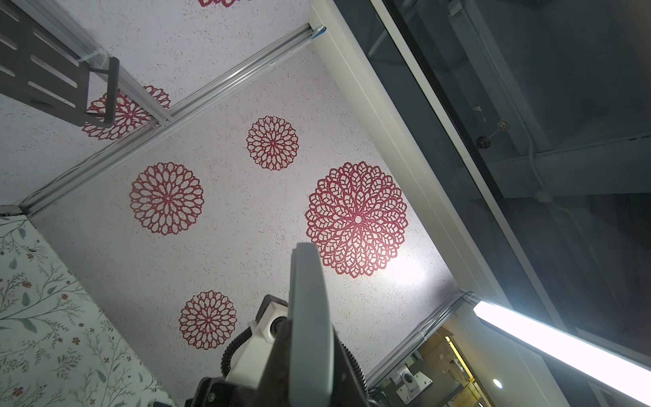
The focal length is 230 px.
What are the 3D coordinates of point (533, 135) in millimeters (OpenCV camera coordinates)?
(1806, -496, 1807)

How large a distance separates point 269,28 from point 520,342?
3.456 ft

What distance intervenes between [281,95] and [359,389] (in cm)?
80.7

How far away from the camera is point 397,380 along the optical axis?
0.802 meters

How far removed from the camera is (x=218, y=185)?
0.728 m

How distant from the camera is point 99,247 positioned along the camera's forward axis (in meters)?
0.668

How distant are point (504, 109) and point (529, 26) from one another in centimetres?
54.7

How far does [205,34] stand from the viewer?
523 millimetres

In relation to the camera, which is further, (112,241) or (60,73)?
(112,241)

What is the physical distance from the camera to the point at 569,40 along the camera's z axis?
5.532 ft

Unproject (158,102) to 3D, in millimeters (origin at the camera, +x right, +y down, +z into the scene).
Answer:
(-383, -243, 596)

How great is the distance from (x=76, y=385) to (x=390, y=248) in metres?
0.877

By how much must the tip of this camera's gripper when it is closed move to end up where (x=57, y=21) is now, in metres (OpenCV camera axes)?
(-0.329, -0.276, 0.207)

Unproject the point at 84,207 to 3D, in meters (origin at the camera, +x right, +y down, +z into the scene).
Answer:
(-0.642, 0.016, 0.661)

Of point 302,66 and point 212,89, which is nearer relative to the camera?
point 212,89

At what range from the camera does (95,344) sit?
0.540 meters

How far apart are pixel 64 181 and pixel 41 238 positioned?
14.8cm

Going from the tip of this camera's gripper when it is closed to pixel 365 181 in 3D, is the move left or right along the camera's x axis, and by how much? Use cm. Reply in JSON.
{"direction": "right", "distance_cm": 21.1}

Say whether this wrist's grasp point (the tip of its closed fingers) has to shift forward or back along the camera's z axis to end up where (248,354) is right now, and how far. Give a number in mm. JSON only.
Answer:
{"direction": "forward", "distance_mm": 141}

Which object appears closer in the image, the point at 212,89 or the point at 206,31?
the point at 206,31

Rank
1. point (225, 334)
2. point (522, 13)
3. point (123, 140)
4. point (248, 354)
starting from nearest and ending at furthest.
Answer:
point (248, 354), point (123, 140), point (225, 334), point (522, 13)

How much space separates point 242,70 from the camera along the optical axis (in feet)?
2.356

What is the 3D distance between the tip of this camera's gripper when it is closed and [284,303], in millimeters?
174

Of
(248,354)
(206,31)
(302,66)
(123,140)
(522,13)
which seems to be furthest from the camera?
(522,13)

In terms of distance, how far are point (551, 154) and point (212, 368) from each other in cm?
250.4

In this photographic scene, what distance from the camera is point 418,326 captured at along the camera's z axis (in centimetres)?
84.4

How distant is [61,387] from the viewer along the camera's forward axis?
43.1 cm
